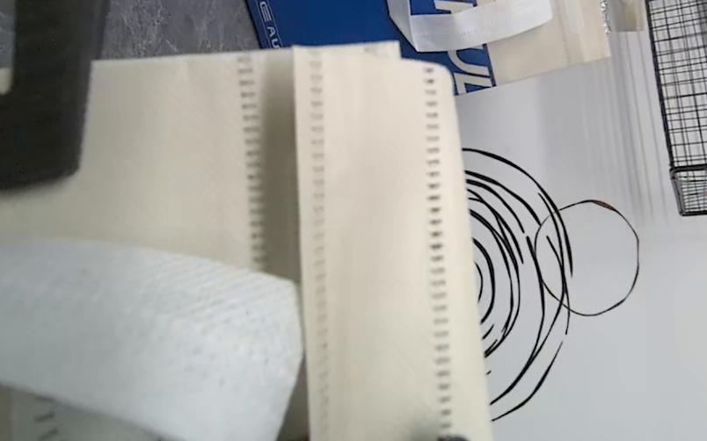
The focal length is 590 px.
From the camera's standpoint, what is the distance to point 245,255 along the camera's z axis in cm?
9.7

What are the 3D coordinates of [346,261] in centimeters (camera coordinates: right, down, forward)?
(-0.1, 0.5, 9.5)

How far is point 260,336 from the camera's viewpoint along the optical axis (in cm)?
8.7

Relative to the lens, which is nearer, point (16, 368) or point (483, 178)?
point (16, 368)

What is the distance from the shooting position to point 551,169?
715 mm

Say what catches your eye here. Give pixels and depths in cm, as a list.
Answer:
- cream top strip [375, 243]: 9.7 cm

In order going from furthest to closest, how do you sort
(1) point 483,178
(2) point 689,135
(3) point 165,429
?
(1) point 483,178 → (2) point 689,135 → (3) point 165,429

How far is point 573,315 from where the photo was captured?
673mm

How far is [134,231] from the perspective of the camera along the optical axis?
0.098 meters

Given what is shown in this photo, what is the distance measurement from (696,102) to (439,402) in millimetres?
651

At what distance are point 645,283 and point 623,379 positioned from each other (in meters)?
0.097

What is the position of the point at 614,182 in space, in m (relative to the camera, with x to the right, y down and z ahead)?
(0.305, -0.044, 0.677)

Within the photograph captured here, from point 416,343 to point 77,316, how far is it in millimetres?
49

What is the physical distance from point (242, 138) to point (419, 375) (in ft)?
0.151

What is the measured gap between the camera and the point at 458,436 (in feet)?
0.321

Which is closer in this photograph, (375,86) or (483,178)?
(375,86)

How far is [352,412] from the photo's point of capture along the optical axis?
9.4cm

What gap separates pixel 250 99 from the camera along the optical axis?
0.100m
